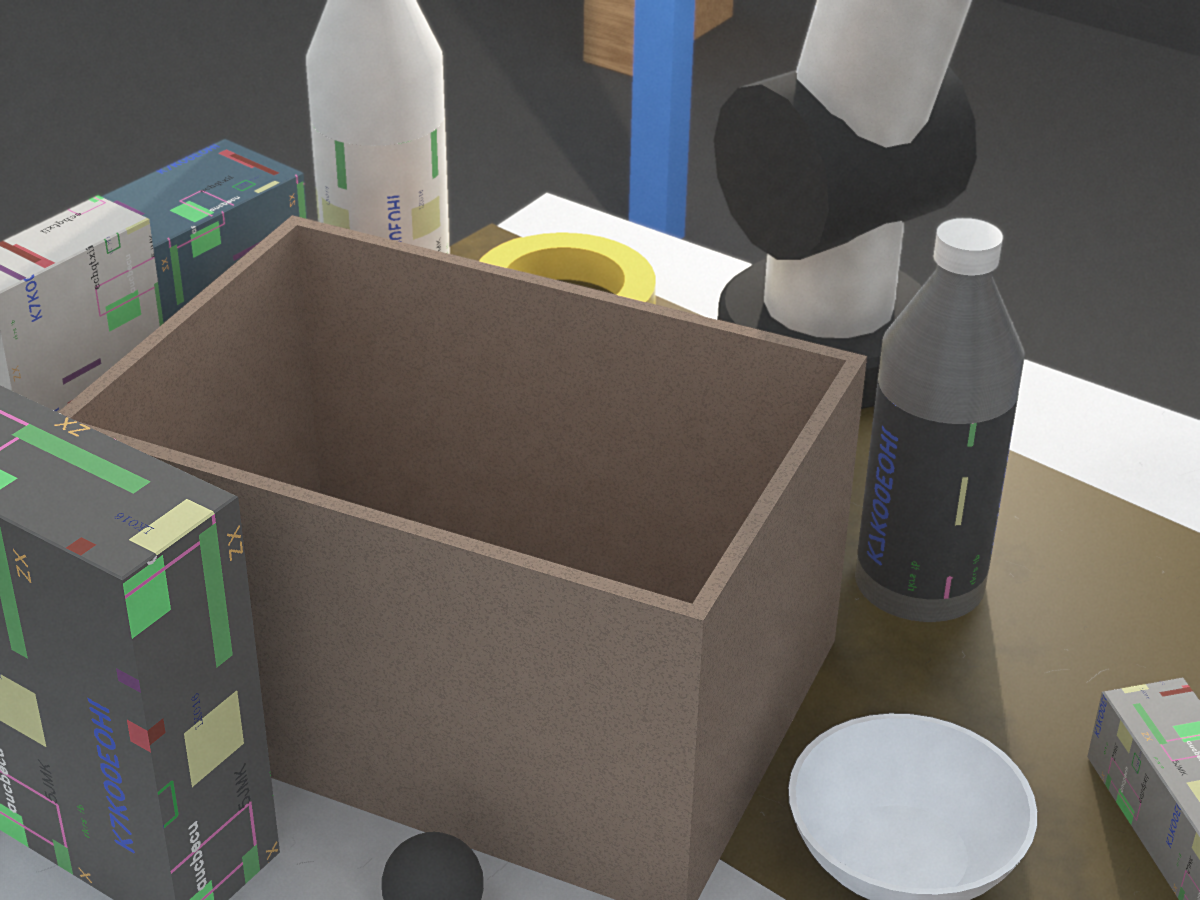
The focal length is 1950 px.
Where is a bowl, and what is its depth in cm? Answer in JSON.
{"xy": [911, 808], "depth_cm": 88.2}
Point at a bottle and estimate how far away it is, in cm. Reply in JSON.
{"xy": [941, 435], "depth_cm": 92.5}
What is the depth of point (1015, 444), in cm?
111.9
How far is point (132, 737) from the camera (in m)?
0.756
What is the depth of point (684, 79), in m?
2.611
